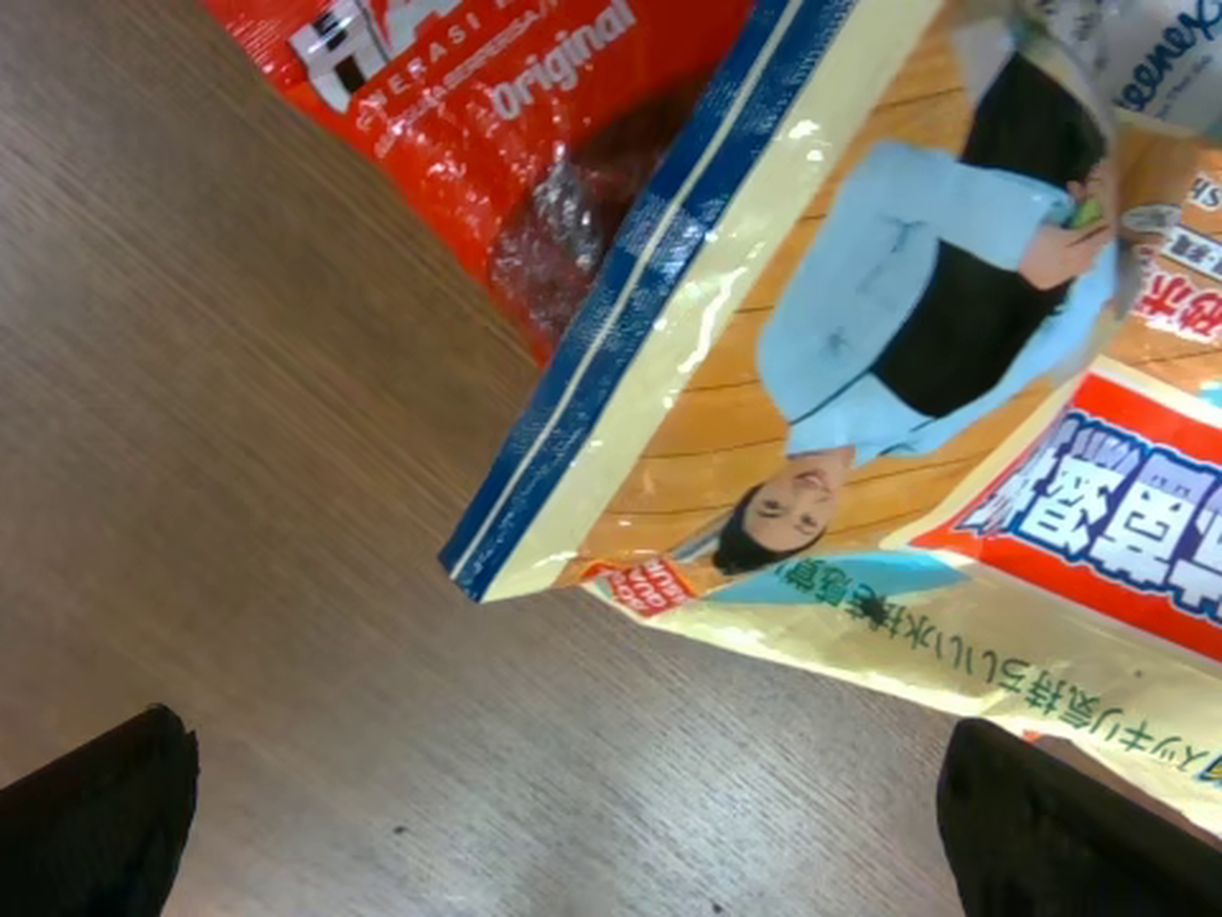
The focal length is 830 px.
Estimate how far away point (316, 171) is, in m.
0.20
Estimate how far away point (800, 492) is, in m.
0.13
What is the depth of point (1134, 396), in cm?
15.8
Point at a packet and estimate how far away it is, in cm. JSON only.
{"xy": [838, 462], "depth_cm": 13.1}
